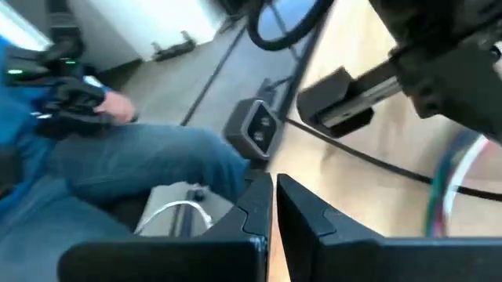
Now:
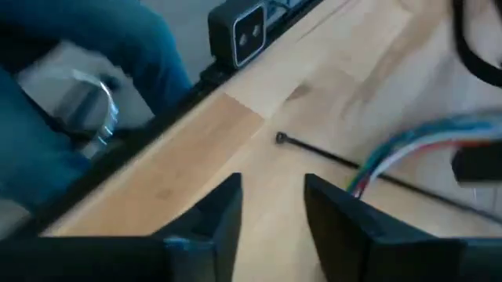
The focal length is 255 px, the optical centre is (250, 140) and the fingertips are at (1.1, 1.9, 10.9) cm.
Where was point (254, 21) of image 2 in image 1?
[259, 116]
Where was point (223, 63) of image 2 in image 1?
[254, 160]
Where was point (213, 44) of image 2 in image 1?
[240, 151]
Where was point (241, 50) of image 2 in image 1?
[262, 143]
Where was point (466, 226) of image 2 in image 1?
out of view
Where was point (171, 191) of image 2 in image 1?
out of view
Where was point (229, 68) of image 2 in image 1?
[261, 162]
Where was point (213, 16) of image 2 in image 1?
[227, 133]
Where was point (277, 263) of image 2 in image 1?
out of view
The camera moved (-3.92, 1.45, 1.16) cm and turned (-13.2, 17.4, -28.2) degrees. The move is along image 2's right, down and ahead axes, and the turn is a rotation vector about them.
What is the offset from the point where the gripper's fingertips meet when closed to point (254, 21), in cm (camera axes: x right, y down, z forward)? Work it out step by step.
Match in image 1: (259, 116)
Lens distortion: small
With the camera's turn undone = (259, 116) rotated by (13.2, -17.4, 28.2) degrees = (208, 43)
Disparity in x = 208 - 254 = -46 px
Pixels from centre = 208 - 250 = -42 px
Depth = (focal length × move right - pixels from centre × move ahead) / disparity = (255 × (-3.92) - (-42) × 1.16) / (-46) = (-999.6 - (-48.72)) / (-46) = -950.88 / (-46) = 20.7 cm
Right of the camera = (x - centre x) × depth / focal length = (254 - 250) × 20.7 / 255 = 0.3 cm
Down from the camera = (y - centre y) × depth / focal length = (21 - 140) × 20.7 / 255 = -9.7 cm
From the fingertips = (right, down, depth) - fingertips = (0.3, -9.7, 20.7) - (1.1, 1.9, 10.9) = (-0.8, -11.6, 9.8) cm
Between the fingers? no
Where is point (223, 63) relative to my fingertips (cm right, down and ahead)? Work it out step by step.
Match in image 1: (254, 160)
Lens distortion: small
With the camera's turn undone = (254, 160) rotated by (13.2, -17.4, 28.2) degrees = (181, 82)
Disparity in x = 181 - 223 = -42 px
Pixels from centre = 181 - 250 = -69 px
Depth = (focal length × move right - pixels from centre × move ahead) / disparity = (255 × (-3.92) - (-69) × 1.16) / (-42) = (-999.6 - (-80.04)) / (-42) = -919.56 / (-42) = 21.9 cm
Right of the camera = (x - centre x) × depth / focal length = (223 - 250) × 21.9 / 255 = -2.3 cm
Down from the camera = (y - centre y) × depth / focal length = (63 - 140) × 21.9 / 255 = -6.6 cm
From the fingertips = (right, down, depth) - fingertips = (-2.3, -6.6, 21.9) - (1.1, 1.9, 10.9) = (-3.4, -8.5, 11.0) cm
Between the fingers? no
